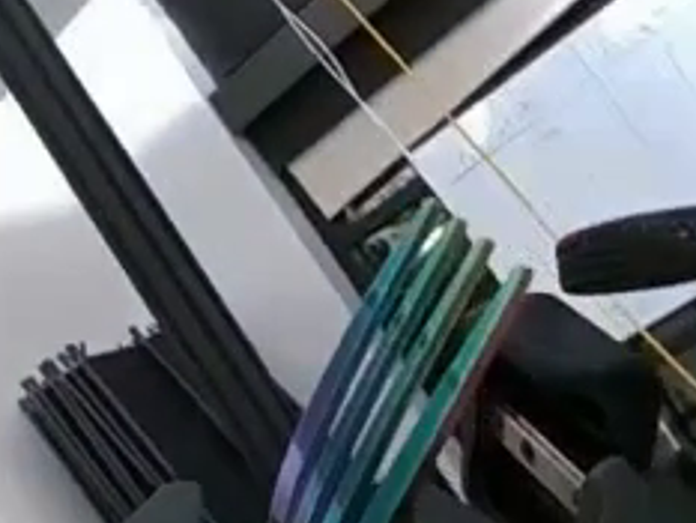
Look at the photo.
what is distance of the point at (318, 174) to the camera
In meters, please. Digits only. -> 3.73
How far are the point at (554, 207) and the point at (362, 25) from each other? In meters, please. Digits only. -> 0.94
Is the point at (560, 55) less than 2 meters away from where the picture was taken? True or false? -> false
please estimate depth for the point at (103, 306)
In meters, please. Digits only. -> 3.58
